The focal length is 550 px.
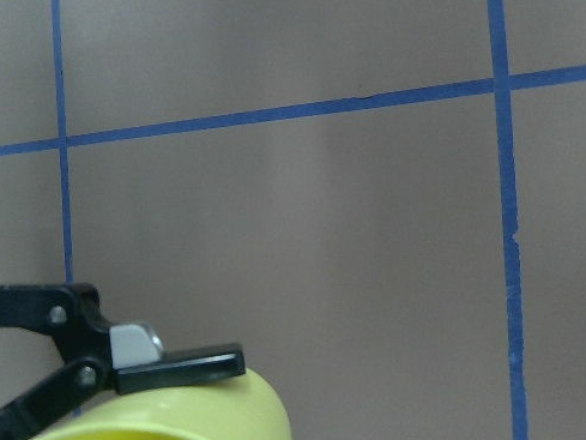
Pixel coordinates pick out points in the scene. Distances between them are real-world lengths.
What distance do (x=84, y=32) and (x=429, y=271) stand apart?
38.3 cm

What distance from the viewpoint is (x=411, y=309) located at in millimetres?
404

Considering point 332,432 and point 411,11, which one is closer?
point 411,11

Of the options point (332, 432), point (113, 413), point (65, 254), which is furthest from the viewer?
point (65, 254)

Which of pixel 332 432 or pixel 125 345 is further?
pixel 332 432

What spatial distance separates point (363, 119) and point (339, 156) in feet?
0.108

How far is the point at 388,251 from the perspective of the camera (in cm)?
40.8

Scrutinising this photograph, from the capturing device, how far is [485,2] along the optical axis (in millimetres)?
373

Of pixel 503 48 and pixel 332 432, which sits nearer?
pixel 503 48

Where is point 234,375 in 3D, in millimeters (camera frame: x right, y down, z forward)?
(-20, 53, 190)

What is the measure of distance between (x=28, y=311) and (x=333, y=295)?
0.279 metres

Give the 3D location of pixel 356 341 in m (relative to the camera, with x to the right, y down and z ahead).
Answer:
(0.048, 0.091, 0.422)

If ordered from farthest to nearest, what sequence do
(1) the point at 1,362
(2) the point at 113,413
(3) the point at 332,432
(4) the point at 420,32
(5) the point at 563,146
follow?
(1) the point at 1,362
(3) the point at 332,432
(4) the point at 420,32
(5) the point at 563,146
(2) the point at 113,413

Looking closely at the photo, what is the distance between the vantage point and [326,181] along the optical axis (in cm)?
42.5

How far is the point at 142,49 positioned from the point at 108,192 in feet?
0.439

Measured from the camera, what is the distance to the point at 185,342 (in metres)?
0.484

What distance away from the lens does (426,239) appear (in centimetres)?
39.7

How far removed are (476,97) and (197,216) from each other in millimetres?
243

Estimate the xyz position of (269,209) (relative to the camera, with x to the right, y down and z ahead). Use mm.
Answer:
(-19, -9, 446)

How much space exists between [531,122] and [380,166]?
0.105 meters

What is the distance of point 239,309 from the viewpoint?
1.513 feet

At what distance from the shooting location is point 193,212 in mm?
475

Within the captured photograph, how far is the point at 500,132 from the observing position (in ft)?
1.225
